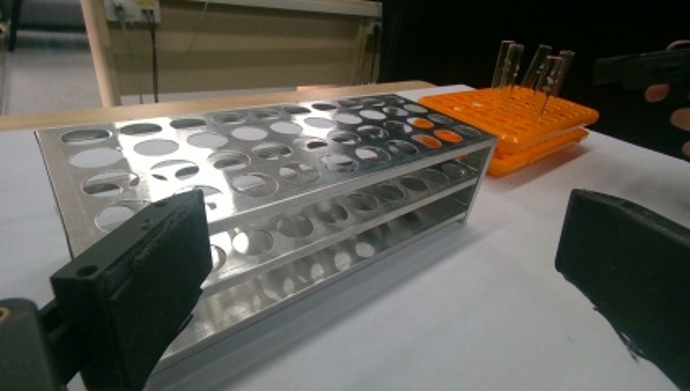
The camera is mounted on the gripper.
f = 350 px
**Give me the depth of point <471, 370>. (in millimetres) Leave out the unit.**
170

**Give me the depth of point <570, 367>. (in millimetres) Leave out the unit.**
179

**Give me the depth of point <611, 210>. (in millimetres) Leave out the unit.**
80

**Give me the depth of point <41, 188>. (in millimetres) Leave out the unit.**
244

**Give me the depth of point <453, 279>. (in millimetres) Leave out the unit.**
223

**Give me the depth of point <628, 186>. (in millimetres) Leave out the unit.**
390

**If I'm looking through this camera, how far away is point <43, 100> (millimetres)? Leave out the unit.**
2036

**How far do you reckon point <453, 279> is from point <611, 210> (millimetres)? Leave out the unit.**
152

